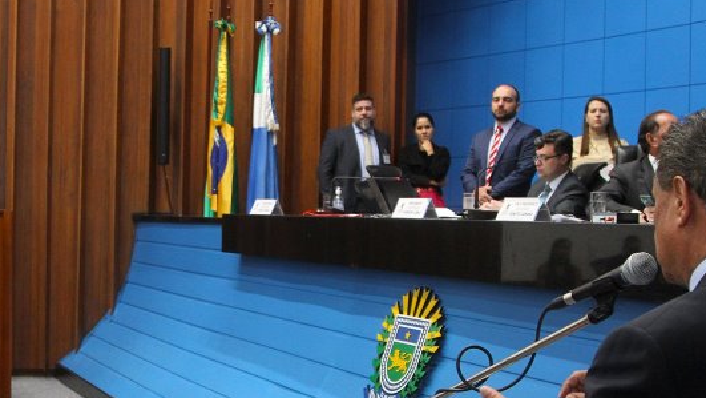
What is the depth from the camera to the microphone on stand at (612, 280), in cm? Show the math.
Edge pixels: (550, 303), (658, 273)
Actual size across the line of sight ≈ 14.8 cm
Apparent size = sqrt((658 - 550)^2 + (303 - 273)^2) = 112 px
Focal length ≈ 1080 px
Distance = focal length * actual size / apparent size = 1080 * 14.8 / 112 = 142.7 cm
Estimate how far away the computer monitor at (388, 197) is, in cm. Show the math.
Edge pixels: (358, 196), (416, 195)
Actual size across the line of sight ≈ 23.1 cm
Apparent size = sqrt((416 - 358)^2 + (196 - 195)^2) = 58 px
Distance = focal length * actual size / apparent size = 1080 * 23.1 / 58 = 430.1 cm
